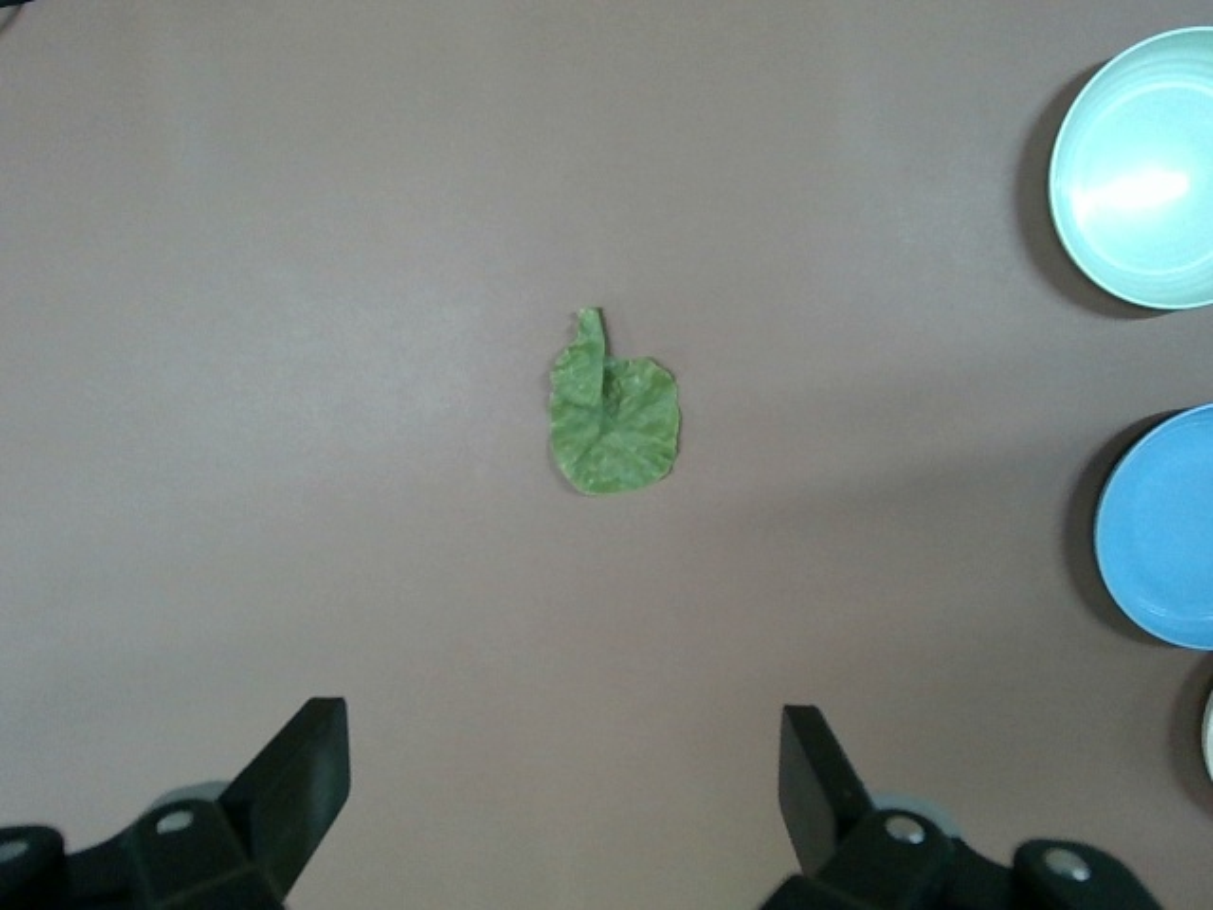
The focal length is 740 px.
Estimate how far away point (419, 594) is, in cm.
61.0
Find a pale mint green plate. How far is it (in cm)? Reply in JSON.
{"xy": [1130, 171], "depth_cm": 55.7}
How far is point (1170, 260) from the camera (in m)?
0.56
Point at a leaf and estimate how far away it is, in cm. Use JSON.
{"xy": [613, 408], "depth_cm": 58.7}
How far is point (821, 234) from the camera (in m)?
0.57
